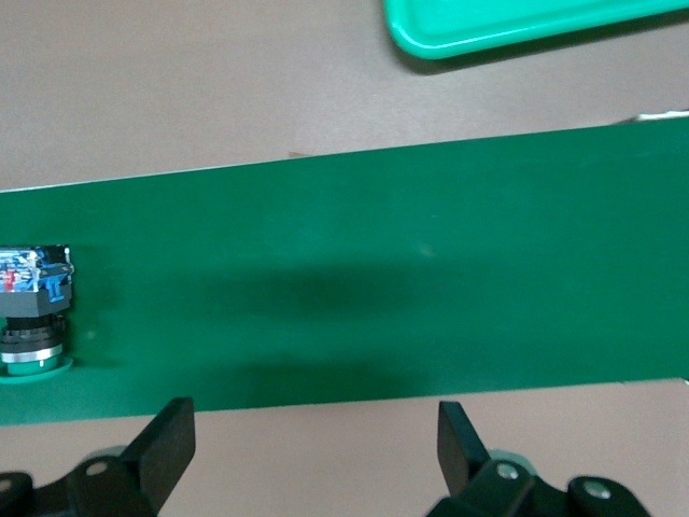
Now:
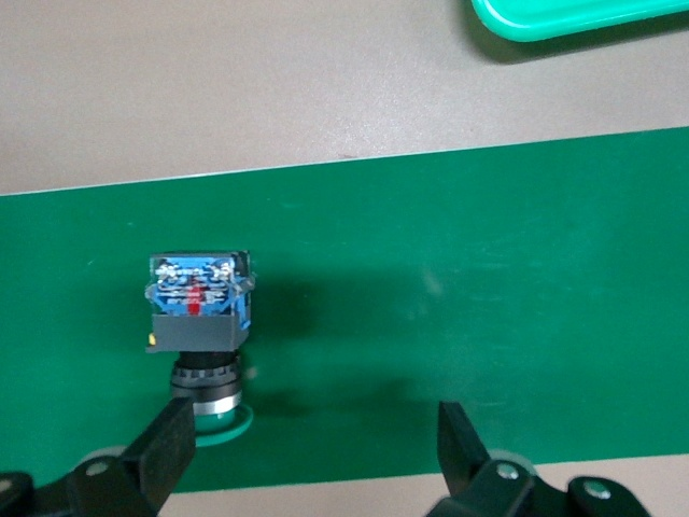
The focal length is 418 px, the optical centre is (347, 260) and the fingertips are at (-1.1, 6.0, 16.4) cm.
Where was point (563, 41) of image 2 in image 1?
[471, 56]
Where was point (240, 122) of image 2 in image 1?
[209, 126]
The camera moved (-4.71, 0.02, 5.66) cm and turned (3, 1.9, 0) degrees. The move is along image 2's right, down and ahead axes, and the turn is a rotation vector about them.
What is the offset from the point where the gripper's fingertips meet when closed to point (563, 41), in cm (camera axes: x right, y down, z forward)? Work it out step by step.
Match in image 1: (471, 56)
Lens distortion: small
Without the rotation = (471, 56) rotated by (-3, -1.9, 0) degrees = (453, 84)
Shift in x = 453 − 563 = -110 px
Pixels from centre = 453 − 347 = 106 px
Depth = (focal length × move right − pixels from centre × move ahead) ÷ shift = (418 × (-4.71) − 106 × 5.66) ÷ (-110) = (-1968.78 − 599.96) ÷ (-110) = -2568.74 ÷ (-110) = 23.4 cm
Right of the camera ≈ 12.3 cm
Down from the camera ≈ -12.4 cm
Offset = (right, down, depth) − fingertips = (12.3, -12.4, 23.4) − (-1.1, 6.0, 16.4) = (13.4, -18.4, 7.0) cm
Would the fingertips close on that exact spot? no
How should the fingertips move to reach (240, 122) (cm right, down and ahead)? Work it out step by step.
Match in image 1: (209, 126)
Lens distortion: small
Without the rotation = (209, 126) rotated by (-3, -1.9, 0) degrees = (196, 148)
Shift in x = 196 − 240 = -44 px
Pixels from centre = 196 − 347 = -151 px
Depth = (focal length × move right − pixels from centre × move ahead) ÷ shift = (418 × (-4.71) − (-151) × 5.66) ÷ (-44) = (-1968.78 − (-854.66)) ÷ (-44) = -1114.12 ÷ (-44) = 25.3 cm
Right of the camera = (x − centre x) × depth ÷ focal length = (240 − 347) × 25.3 ÷ 418 = -6.5 cm
Down from the camera = (y − centre y) × depth ÷ focal length = (122 − 260) × 25.3 ÷ 418 = -8.4 cm
Offset = (right, down, depth) − fingertips = (-6.5, -8.4, 25.3) − (-1.1, 6.0, 16.4) = (-5.4, -14.4, 8.9) cm
Would the fingertips close on that exact spot? no
